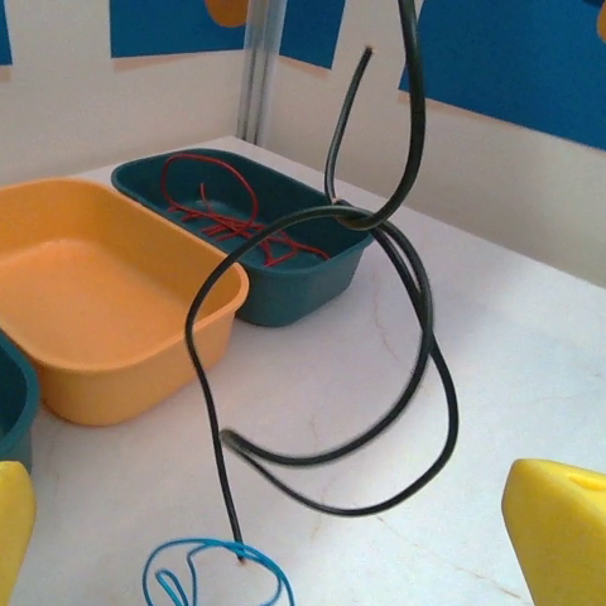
How far is the orange bin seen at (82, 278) from the end effector fingertips?

37.8 cm.

